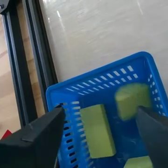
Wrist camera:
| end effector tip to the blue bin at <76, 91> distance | 7 centimetres |
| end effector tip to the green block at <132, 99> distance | 6 centimetres |
